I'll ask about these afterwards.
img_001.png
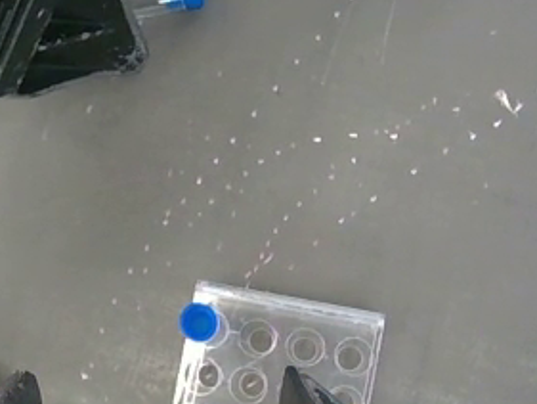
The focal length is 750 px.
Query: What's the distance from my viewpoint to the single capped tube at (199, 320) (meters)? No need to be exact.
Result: 0.25 m
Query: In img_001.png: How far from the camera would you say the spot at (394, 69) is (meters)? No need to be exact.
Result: 0.35 m
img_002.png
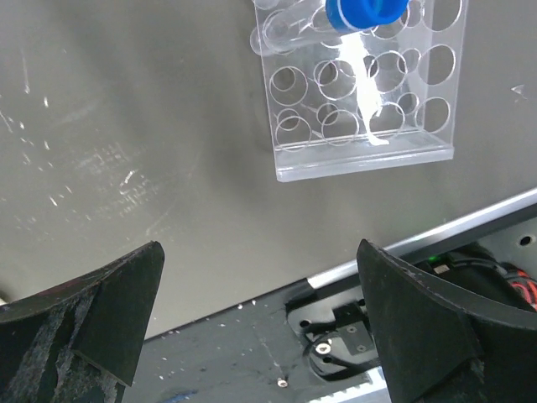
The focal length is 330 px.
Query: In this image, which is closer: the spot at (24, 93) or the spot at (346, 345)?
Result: The spot at (24, 93)
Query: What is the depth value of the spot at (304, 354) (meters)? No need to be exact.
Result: 0.24 m
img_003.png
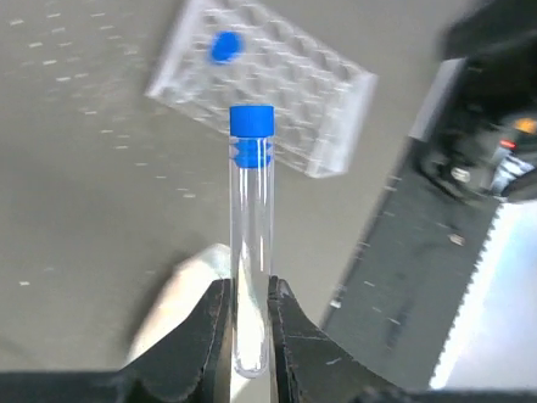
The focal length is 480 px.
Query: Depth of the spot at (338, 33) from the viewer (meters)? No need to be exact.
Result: 0.37 m
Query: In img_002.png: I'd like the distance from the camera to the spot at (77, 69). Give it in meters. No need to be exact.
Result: 0.15 m
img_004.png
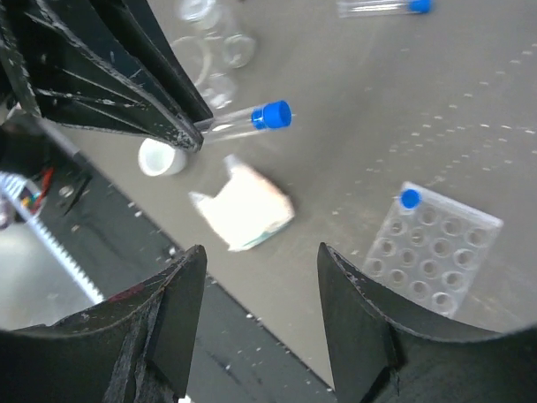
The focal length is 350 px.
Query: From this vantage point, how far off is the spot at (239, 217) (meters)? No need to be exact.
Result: 0.34 m
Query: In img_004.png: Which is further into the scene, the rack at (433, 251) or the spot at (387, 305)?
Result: The rack at (433, 251)
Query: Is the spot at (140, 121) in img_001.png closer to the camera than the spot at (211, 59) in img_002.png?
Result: No
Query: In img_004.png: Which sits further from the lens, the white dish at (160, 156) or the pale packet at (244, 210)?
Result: The white dish
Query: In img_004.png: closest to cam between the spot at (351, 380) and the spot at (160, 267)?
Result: The spot at (351, 380)
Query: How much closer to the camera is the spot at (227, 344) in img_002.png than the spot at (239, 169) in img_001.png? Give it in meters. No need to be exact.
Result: 0.11 m
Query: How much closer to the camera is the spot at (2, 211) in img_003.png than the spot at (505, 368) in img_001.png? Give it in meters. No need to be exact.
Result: 0.06 m
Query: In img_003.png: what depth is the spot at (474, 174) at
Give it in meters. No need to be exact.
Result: 0.41 m
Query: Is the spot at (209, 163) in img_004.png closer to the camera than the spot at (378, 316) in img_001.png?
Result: No
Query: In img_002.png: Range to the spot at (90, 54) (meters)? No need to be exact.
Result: 0.15 m
